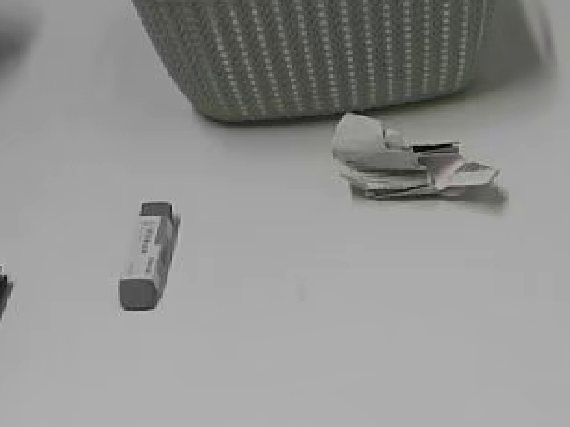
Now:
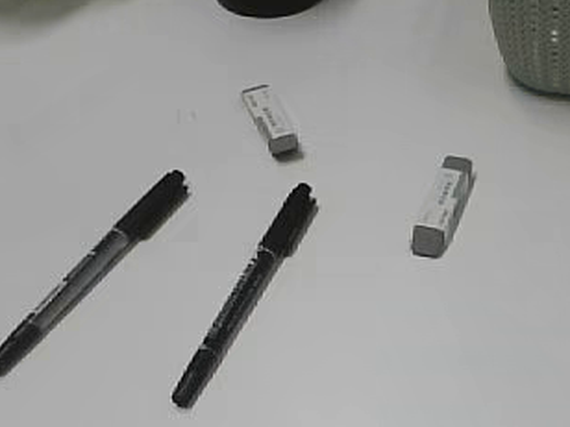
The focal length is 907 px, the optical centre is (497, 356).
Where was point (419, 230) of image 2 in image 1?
[125, 284]
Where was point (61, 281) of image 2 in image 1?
out of view
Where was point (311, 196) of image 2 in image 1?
[2, 275]
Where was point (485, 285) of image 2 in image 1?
[207, 325]
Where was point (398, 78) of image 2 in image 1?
[79, 135]
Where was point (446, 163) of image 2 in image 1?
[144, 211]
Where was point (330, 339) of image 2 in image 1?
[47, 417]
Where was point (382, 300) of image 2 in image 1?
[98, 365]
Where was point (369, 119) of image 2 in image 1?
[53, 182]
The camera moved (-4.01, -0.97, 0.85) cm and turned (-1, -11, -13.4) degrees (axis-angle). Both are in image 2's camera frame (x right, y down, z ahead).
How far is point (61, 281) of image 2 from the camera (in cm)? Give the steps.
In image 1: out of view, so can't triangulate
Estimated depth ≈ 43.4 cm
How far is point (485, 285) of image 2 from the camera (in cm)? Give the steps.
In image 1: (207, 325)
Lens distortion: small
Without the rotation = (207, 325) rotated by (1, 11, 13.4) degrees = (404, 267)
Disparity in x = 404 − 485 = -81 px
Pixels from centre = 404 − 497 = -93 px
Depth = (focal length × move right − pixels from centre × move ahead) ÷ disparity = (907 × (-4.01) − (-93) × 0.85) ÷ (-81) = (-3637.07 − (-79.05)) ÷ (-81) = -3558.02 ÷ (-81) = 43.9 cm
